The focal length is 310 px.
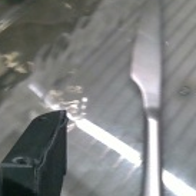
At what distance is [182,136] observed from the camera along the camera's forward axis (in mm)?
195

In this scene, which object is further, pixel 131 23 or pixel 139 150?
pixel 131 23

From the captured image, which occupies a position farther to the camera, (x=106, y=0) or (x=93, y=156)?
(x=106, y=0)

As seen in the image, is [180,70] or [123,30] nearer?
[180,70]

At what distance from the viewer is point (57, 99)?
0.217 meters

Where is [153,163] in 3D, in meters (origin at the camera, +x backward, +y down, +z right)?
(-0.184, 0.039, 0.034)

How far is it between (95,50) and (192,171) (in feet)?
0.366

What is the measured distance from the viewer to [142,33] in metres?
0.239

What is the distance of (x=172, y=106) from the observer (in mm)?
207

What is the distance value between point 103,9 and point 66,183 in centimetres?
14.5

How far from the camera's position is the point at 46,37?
0.247m

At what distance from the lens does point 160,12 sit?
0.817 ft

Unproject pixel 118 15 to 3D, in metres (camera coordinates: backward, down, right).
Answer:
(-0.252, -0.067, 0.016)

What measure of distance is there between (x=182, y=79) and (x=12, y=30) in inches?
5.50

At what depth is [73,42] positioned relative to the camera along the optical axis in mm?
242

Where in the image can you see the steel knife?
(149,132)

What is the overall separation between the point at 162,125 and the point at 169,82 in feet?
0.116

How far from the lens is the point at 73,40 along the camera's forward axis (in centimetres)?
24.3
